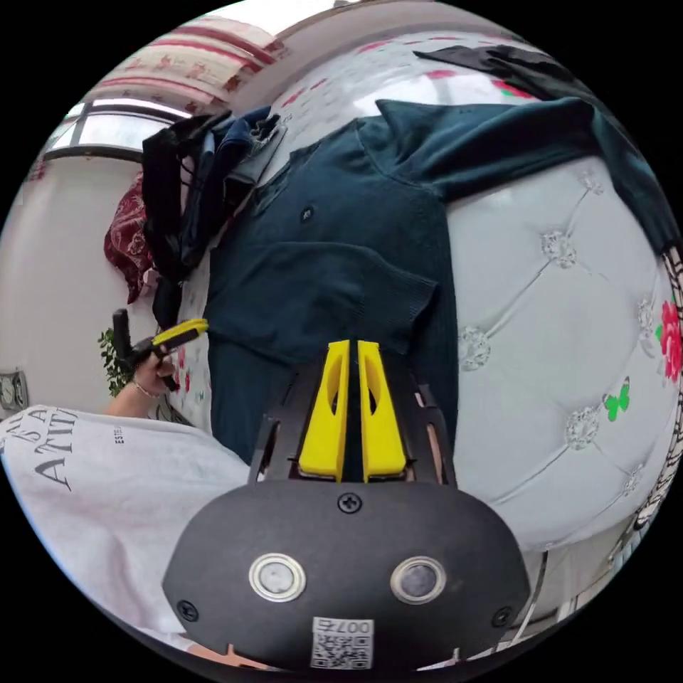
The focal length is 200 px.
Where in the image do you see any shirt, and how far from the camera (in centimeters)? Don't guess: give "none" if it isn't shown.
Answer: (x=320, y=249), 21.0 cm
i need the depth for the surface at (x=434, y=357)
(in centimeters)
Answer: Roughly 14.3 cm
